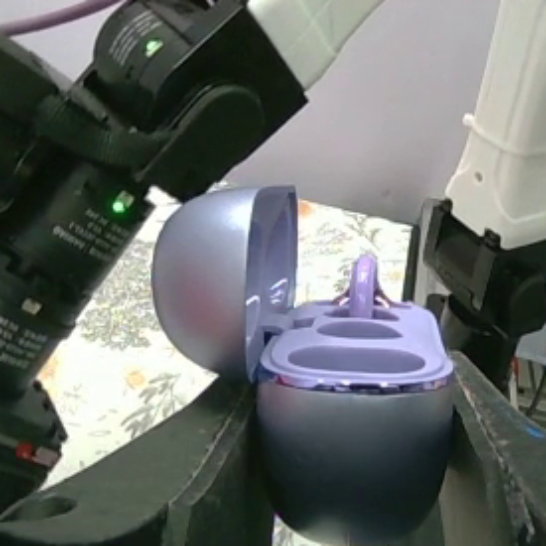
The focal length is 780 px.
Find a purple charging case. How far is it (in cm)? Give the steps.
Location: (352, 370)
Endpoints: (216, 191), (421, 520)
Apparent span = sqrt((421 - 216)^2 + (520 - 191)^2) = 388 px
Real span ≈ 5.2 cm
Depth = focal length * real span / apparent span = 780 * 5.2 / 388 = 10.5 cm
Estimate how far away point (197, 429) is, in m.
0.099
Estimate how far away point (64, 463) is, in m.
0.466
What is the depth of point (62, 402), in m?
0.507
